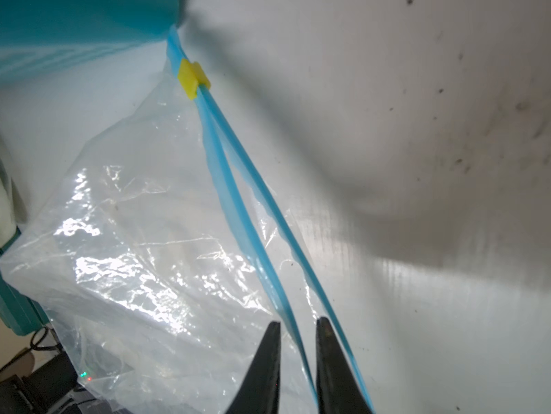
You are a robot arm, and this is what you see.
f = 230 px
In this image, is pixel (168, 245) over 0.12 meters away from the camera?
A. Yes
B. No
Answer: A.
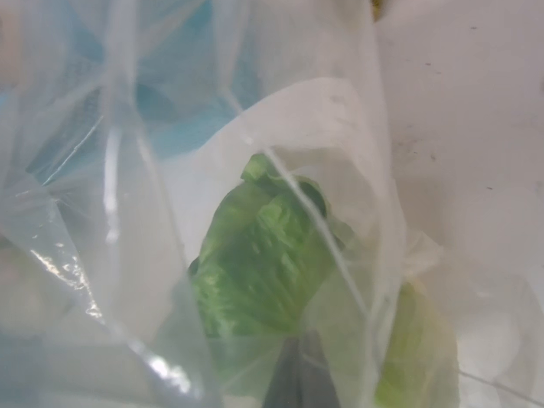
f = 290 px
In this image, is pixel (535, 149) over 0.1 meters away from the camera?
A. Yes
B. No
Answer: A.
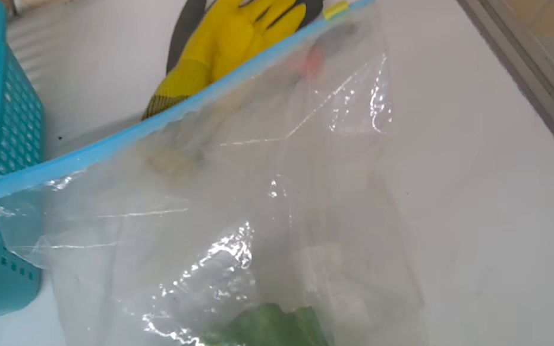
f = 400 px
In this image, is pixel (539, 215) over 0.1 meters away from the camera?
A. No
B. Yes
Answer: B.
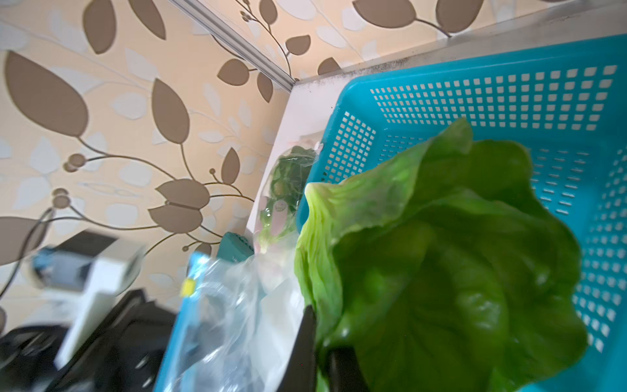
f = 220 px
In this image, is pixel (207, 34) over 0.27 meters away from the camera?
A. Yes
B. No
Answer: A.
